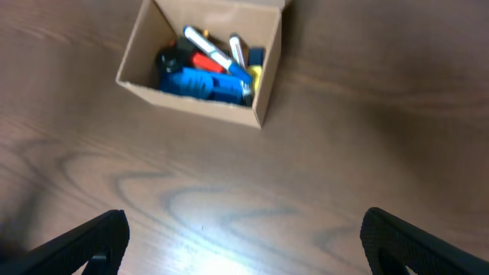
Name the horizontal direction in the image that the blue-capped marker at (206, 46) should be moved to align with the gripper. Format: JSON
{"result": "right"}
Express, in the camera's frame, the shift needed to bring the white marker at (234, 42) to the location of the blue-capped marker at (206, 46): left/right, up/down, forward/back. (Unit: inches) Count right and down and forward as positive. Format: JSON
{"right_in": -1.7, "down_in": 0.3, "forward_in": -0.2}
